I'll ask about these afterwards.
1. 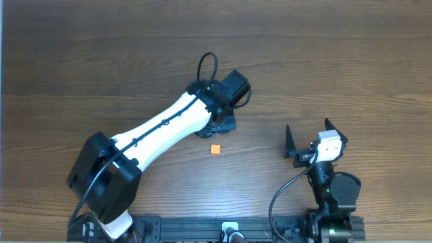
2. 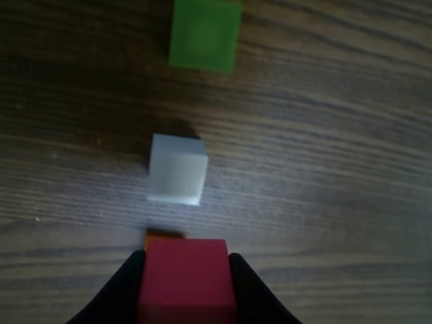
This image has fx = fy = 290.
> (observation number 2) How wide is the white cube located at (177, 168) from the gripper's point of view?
26 mm
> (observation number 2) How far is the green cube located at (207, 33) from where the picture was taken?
115 mm
